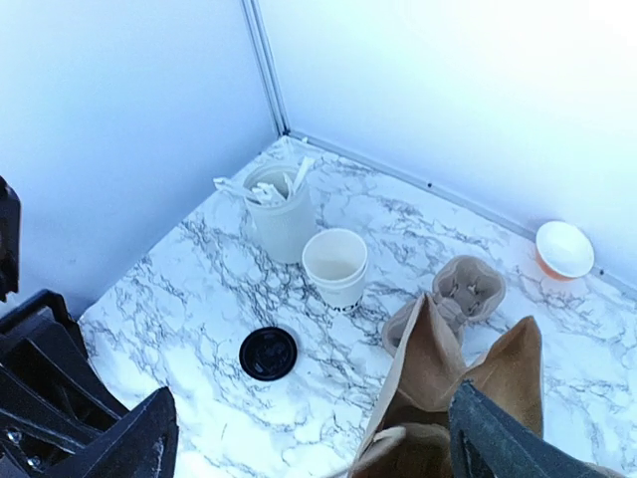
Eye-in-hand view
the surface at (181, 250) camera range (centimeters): 69.0
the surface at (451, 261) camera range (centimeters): 51.5
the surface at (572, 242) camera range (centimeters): 49.2
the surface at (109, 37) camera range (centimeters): 48.7
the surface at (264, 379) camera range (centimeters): 48.3
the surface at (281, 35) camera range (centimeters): 68.8
